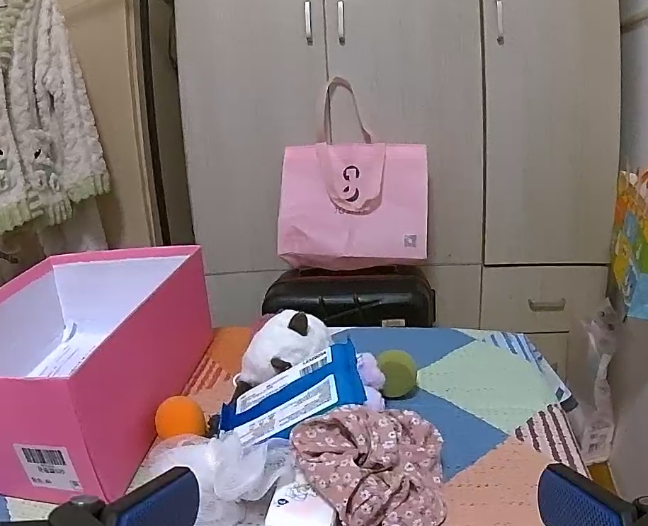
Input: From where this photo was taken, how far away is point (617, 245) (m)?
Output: roughly 0.962 m
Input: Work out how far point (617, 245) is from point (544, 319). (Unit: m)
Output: roughly 0.373 m
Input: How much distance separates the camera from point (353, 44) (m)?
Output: roughly 1.127 m
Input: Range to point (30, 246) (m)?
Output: roughly 1.398 m
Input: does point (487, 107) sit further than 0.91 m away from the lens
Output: yes
